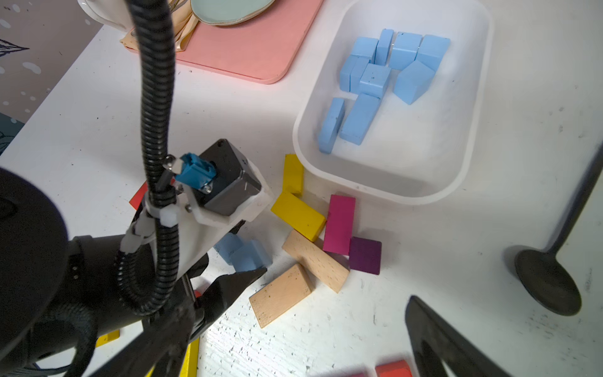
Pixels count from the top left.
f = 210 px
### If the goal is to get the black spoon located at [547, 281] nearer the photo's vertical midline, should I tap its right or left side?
Right.

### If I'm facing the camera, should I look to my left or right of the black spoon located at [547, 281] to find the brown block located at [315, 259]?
Right.

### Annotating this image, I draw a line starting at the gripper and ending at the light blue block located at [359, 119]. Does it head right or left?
Right.

